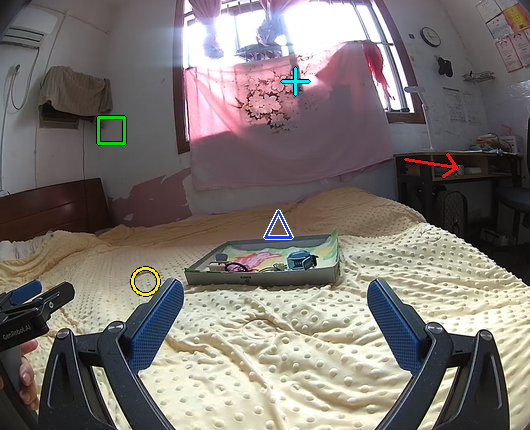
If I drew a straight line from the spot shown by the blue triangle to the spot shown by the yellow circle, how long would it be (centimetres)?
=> 73.7 centimetres
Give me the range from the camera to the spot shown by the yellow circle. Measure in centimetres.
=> 52.2 centimetres
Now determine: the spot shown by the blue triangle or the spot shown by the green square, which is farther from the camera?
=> The spot shown by the green square
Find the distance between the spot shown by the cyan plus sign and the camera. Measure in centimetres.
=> 123.4 centimetres
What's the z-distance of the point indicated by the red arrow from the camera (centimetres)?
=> 85.9 centimetres
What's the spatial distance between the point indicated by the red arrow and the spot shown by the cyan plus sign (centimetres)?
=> 113.7 centimetres
